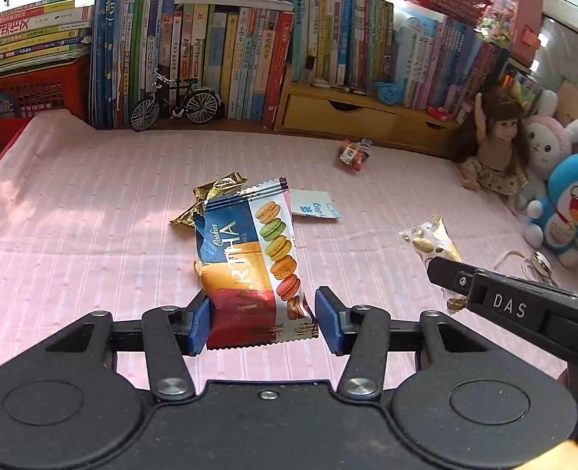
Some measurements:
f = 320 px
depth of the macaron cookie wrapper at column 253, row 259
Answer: 0.150 metres
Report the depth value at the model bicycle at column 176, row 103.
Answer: 0.542 metres
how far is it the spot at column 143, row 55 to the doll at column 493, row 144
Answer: 0.759 metres
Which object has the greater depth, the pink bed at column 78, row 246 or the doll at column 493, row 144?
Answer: The doll
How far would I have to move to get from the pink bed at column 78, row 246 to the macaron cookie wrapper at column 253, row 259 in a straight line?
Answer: 0.300 metres
